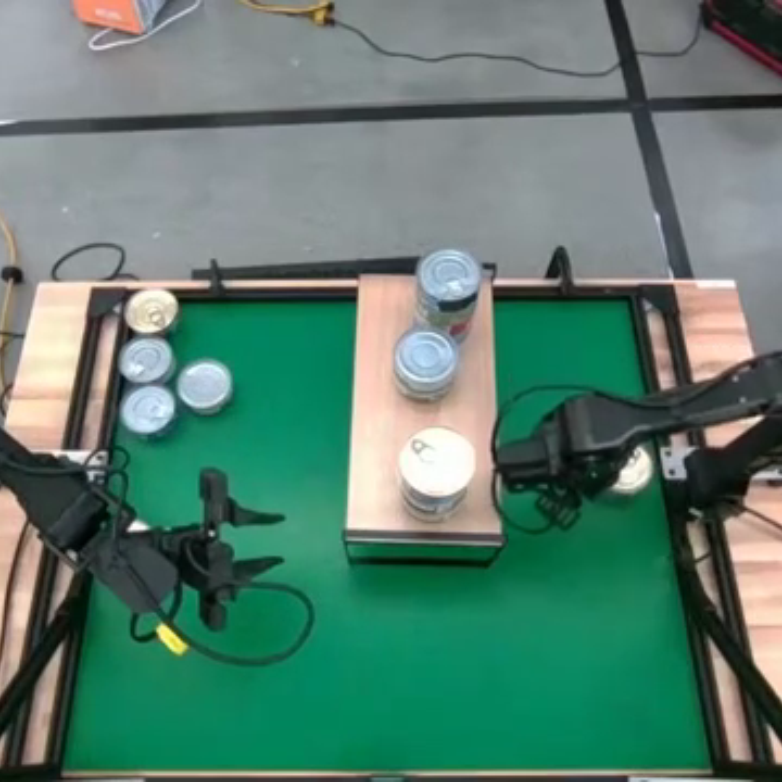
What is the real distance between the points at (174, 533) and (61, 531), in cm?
11.5
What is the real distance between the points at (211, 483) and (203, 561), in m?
0.087
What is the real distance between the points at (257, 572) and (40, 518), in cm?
24.4
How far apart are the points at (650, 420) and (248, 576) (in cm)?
47.4
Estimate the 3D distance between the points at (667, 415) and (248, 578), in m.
0.492
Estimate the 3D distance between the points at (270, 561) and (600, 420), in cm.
41.1
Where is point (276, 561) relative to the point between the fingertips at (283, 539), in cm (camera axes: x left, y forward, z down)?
0.7, -1.0, 2.4
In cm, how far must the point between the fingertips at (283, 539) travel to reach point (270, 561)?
2.9
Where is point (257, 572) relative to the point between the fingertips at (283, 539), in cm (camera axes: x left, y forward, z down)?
2.7, -2.4, 3.3
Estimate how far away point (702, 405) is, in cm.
68.2
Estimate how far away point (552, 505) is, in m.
0.887
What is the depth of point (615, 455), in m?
0.732
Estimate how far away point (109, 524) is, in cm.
70.7
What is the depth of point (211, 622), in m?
0.771
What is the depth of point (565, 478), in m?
0.750
